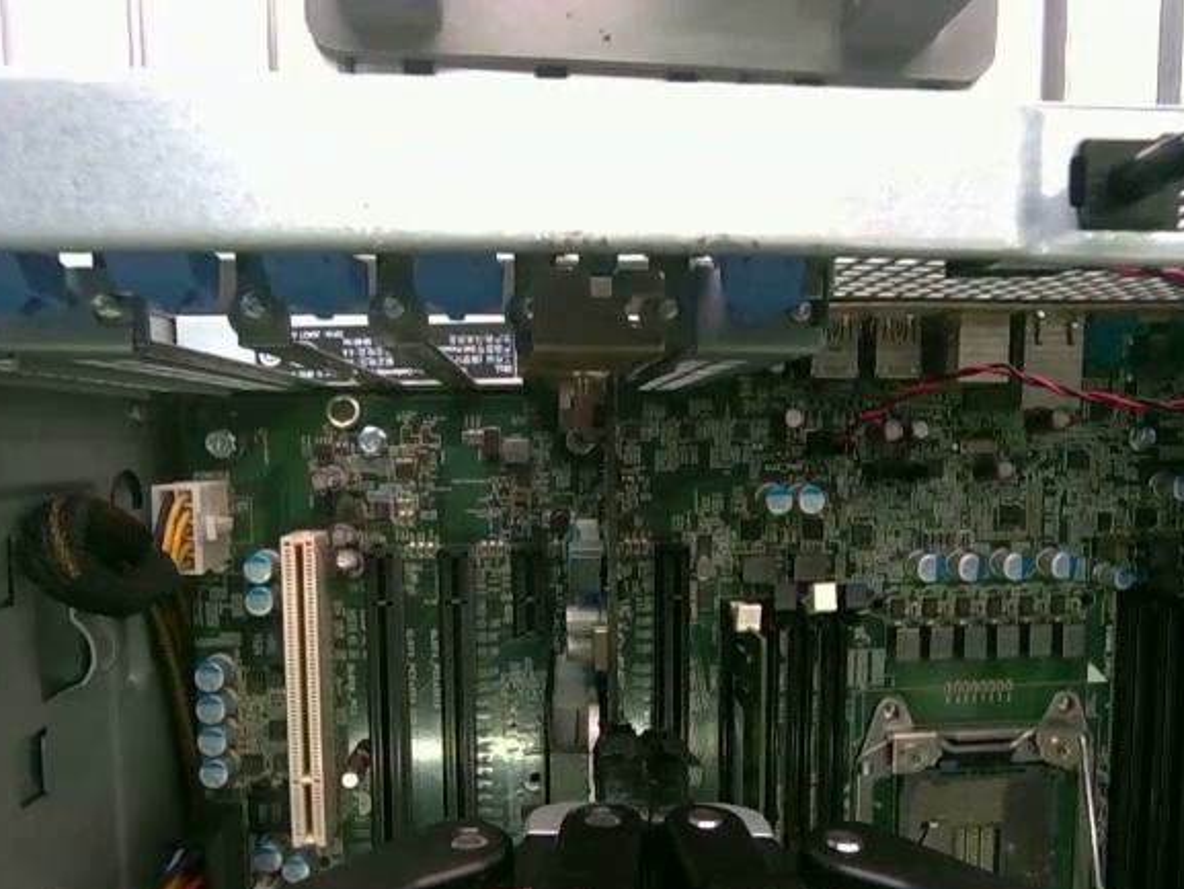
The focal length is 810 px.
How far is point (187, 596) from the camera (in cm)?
22.5
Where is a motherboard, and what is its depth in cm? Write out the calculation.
Pixel: (848, 610)
Edge pixels: (193, 599), (1139, 620)
Apparent size = √((1139 - 193)² + (620 - 599)²) = 946 px
Actual size ≈ 27.9 cm
Depth = focal length × actual size / apparent size = 810 × 27.9 / 946 = 23.9 cm
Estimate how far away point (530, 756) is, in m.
0.236
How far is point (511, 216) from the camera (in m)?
0.079
